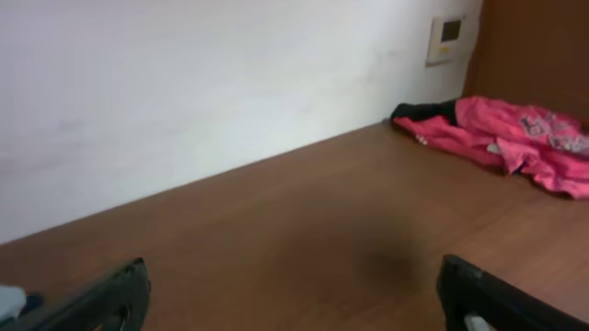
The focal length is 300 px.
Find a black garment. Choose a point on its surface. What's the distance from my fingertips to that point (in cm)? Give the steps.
Where the fingertips would meet: pixel (292, 271), depth ≈ 9.5 cm
Black garment: pixel (421, 111), depth ≈ 76.6 cm
Ahead = object depth - fingertip depth = 76.6 - 9.5 = 67.1 cm
Right of the fingertips ≈ 32.6 cm
Down from the fingertips ≈ -17.4 cm
Distance = √(ahead² + right² + down²) = √(67.1² + 32.6² + (-17.4)²) = 76.6 cm
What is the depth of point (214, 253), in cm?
44.5
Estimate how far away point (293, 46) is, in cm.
61.6
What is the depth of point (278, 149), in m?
0.709
